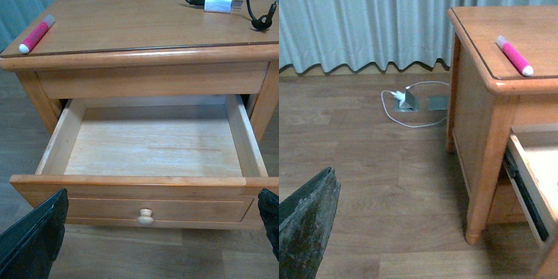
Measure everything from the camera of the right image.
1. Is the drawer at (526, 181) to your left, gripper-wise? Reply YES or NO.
NO
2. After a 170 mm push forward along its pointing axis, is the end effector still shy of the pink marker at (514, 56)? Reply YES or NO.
YES
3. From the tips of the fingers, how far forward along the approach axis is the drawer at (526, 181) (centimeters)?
24.1
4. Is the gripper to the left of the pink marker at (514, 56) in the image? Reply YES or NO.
YES
